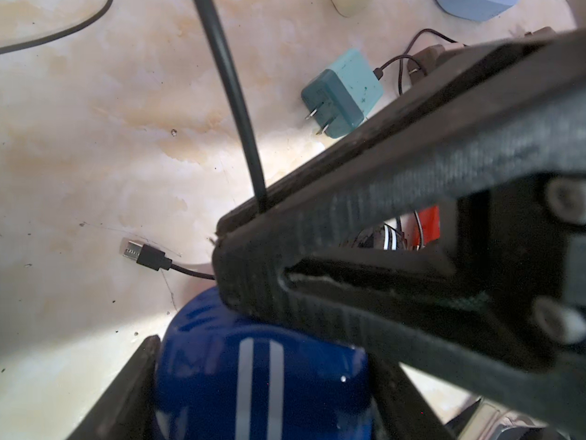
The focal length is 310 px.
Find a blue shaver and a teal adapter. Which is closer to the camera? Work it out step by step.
Blue shaver: at (261, 395), depth ~ 6.5 cm
Teal adapter: at (343, 92), depth ~ 20.4 cm
Compare the depths: 6.5 < 20.4
Closer to the camera: blue shaver
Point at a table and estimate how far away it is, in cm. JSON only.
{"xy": [20, 128], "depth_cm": 15.1}
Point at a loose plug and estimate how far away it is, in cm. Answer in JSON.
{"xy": [141, 252], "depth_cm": 16.3}
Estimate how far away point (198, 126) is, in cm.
18.8
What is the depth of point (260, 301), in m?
0.069
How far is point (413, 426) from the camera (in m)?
0.058
